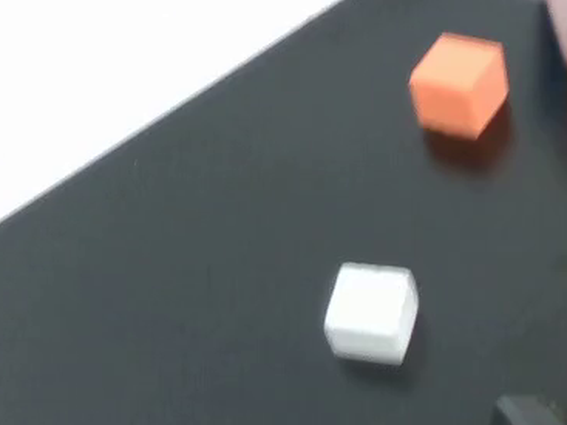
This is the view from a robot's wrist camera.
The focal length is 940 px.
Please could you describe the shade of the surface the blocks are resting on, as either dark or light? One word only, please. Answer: Dark
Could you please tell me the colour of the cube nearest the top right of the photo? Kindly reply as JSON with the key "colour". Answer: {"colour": "orange"}
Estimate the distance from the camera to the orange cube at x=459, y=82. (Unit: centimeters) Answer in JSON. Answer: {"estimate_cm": 52.0}
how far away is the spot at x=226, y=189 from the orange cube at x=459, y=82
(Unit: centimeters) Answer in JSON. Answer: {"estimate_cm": 14.7}
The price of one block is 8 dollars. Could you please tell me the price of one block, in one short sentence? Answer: One block costs 8 dollars.
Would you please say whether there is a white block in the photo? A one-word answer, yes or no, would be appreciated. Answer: Yes
